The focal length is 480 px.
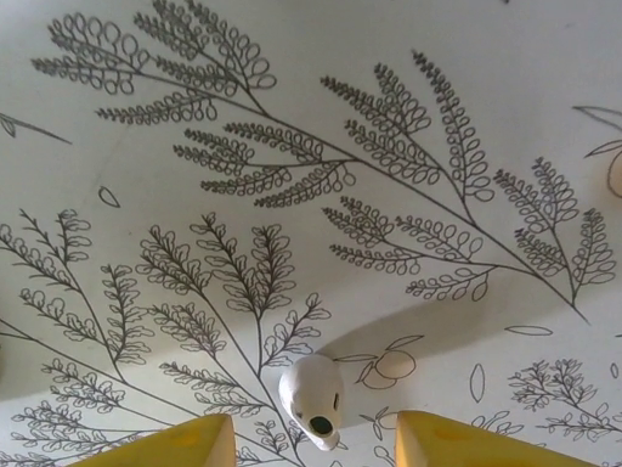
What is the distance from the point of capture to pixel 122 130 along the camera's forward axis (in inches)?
2.92

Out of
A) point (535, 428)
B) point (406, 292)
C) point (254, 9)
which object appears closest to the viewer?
point (254, 9)

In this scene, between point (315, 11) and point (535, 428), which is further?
point (535, 428)

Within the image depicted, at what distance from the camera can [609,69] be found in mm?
73

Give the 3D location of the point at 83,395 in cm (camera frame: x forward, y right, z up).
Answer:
(10.6, -5.2, -3.7)

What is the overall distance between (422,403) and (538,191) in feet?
0.192

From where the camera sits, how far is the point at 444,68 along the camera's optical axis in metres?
0.072

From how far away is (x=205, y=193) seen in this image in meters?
0.081

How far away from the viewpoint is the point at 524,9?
0.068 metres

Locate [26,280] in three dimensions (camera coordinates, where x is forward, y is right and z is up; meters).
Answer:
(0.088, -0.054, -0.009)

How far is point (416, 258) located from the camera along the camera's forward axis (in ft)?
0.296

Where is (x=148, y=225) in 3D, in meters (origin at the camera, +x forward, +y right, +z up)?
(0.083, -0.029, 0.001)

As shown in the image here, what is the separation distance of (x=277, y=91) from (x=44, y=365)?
78mm

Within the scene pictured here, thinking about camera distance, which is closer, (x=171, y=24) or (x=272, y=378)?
(x=171, y=24)

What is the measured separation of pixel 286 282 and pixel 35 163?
0.047 metres

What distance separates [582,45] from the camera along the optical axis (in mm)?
71

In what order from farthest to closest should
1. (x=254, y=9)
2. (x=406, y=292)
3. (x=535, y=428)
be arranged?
(x=535, y=428) → (x=406, y=292) → (x=254, y=9)

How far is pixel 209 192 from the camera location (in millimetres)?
81

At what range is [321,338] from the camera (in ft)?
0.329

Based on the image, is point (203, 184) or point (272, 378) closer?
point (203, 184)

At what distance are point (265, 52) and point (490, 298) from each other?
0.211ft

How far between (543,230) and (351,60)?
4.8 centimetres
